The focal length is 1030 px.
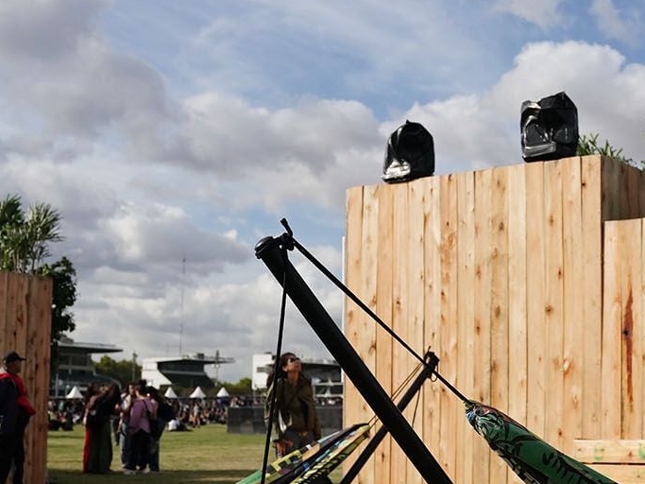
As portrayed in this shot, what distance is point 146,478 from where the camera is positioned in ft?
44.1

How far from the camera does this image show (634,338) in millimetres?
6555

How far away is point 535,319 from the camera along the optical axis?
277 inches

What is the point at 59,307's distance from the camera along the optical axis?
1291 inches

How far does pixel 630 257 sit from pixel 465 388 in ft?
5.15

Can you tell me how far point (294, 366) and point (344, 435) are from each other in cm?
424

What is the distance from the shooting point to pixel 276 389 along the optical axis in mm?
3305

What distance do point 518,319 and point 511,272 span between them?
1.14 ft

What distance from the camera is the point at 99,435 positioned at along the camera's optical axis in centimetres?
1444

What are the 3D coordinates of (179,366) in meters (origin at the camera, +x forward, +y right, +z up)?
(80.91, -10.48, -9.52)

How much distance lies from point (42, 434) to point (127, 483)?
3.65 ft

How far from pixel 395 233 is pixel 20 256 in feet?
84.0

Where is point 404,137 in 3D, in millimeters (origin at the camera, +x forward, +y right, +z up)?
(8103, 653, 805)

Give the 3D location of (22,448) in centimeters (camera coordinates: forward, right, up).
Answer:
(1076, -290, -206)

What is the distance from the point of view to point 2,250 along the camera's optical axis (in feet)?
105

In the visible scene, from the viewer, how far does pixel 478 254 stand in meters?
7.42

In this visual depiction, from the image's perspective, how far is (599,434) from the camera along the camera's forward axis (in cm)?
658

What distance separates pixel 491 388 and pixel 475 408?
4.64 metres
